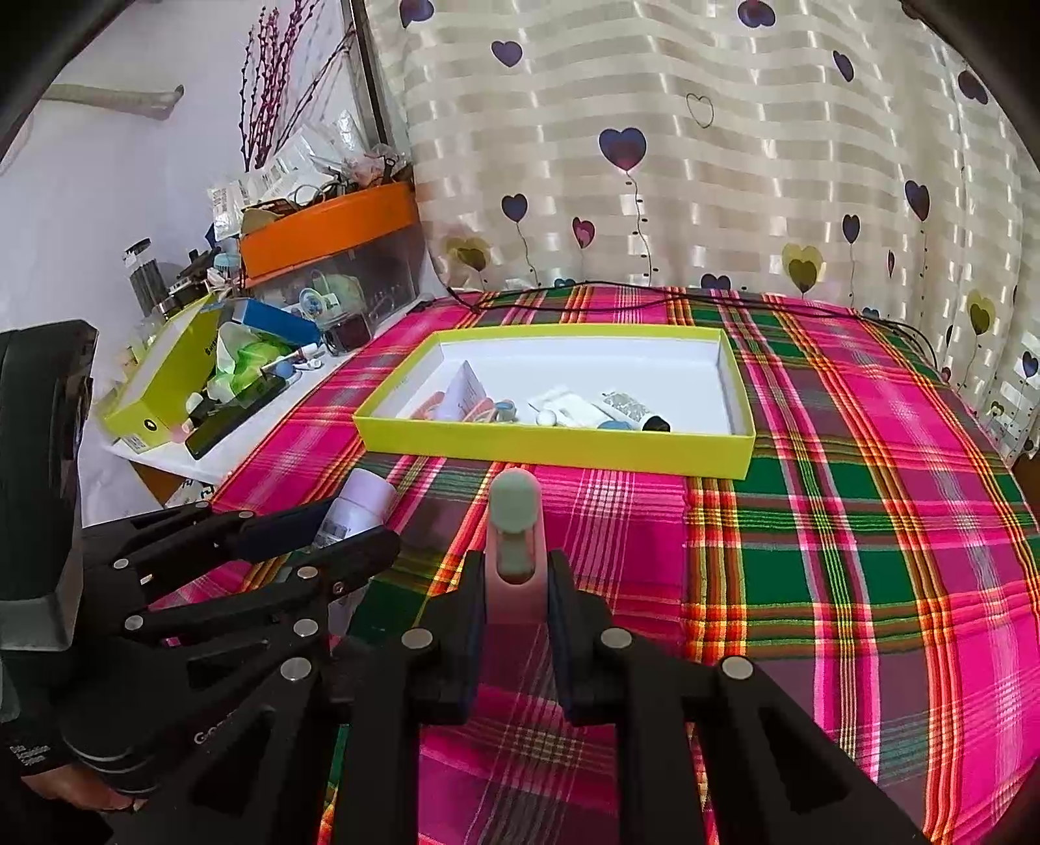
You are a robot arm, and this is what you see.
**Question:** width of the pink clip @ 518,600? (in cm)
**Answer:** around 2 centimeters

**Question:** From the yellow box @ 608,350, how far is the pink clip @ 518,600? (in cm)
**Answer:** around 29 centimeters

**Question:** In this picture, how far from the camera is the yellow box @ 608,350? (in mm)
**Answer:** around 350 millimeters

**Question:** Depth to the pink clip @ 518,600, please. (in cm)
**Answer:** around 11 centimeters

